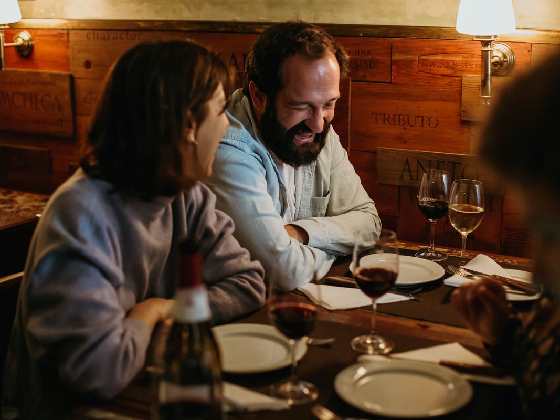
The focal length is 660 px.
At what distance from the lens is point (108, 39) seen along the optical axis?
345cm

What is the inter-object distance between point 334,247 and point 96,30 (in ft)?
6.83

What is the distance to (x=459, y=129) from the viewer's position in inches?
110

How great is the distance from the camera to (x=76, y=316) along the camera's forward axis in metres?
1.24

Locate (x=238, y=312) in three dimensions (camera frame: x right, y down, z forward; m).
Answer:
(-0.10, 0.24, 1.58)

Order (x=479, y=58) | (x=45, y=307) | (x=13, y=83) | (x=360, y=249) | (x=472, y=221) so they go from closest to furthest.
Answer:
(x=45, y=307)
(x=360, y=249)
(x=472, y=221)
(x=479, y=58)
(x=13, y=83)

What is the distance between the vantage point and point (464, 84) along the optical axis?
2708 millimetres

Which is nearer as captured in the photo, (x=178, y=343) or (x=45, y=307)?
(x=178, y=343)

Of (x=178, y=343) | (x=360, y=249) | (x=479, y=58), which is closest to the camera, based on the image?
(x=178, y=343)

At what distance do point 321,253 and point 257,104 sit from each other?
65cm

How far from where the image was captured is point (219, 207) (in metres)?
2.07

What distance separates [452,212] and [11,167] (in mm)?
2840

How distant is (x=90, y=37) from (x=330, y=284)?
2.35m

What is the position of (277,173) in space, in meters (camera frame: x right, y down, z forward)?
(-0.01, -0.13, 2.26)

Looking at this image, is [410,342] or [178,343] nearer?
[178,343]

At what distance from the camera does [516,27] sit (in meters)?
2.60

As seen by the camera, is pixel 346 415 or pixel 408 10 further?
pixel 408 10

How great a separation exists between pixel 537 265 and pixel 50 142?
324cm

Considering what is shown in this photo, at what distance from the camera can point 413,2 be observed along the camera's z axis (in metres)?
2.77

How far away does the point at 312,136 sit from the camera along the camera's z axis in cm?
235

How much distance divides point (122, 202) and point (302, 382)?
22.4 inches

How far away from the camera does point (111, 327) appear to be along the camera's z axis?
1266 millimetres

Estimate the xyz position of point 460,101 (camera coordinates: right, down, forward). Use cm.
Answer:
(75, -45, 275)
